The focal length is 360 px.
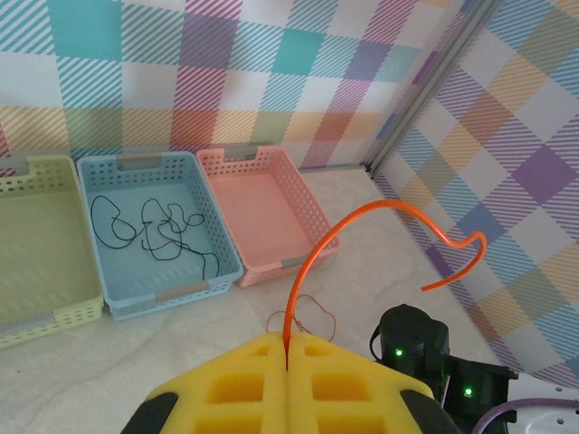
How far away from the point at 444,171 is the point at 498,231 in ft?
0.629

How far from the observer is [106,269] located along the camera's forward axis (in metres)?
0.590

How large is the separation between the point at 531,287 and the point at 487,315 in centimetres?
12.8

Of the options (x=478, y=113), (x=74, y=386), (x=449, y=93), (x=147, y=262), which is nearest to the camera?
(x=74, y=386)

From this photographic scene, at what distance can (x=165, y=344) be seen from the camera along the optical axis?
0.552m

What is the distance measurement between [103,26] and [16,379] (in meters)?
0.496

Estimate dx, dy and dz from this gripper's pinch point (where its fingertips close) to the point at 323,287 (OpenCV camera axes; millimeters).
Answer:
(78, 104, 627)

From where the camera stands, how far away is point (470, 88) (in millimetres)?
801

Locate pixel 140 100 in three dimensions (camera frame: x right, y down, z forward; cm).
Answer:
(-25.0, -20.4, 61.4)

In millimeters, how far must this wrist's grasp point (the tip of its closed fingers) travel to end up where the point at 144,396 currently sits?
503

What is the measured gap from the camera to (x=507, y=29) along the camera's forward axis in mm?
720

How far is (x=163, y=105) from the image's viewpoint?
2.099ft

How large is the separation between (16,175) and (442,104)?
2.975 feet

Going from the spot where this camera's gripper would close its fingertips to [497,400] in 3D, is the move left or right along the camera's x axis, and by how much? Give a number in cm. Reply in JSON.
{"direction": "right", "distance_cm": 22.1}

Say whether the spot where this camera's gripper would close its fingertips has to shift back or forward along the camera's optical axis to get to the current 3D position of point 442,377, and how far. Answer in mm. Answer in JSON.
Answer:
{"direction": "forward", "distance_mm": 292}

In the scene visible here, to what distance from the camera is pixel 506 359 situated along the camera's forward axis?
31.70 inches

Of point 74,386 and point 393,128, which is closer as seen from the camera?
point 74,386

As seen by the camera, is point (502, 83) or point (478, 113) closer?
point (502, 83)

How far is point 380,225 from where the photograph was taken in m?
0.897

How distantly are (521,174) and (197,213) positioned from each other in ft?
2.214

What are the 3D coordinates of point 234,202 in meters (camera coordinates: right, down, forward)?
(-0.108, -0.035, 0.778)

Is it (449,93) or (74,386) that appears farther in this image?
(449,93)

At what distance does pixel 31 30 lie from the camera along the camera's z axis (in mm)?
470

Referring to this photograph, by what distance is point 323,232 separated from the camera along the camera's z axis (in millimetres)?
734

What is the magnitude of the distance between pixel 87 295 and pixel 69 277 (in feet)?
0.145

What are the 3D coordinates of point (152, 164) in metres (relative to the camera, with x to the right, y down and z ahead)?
(-0.256, -0.105, 0.687)

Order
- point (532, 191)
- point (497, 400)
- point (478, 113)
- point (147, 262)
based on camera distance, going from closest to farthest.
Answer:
point (497, 400)
point (147, 262)
point (532, 191)
point (478, 113)
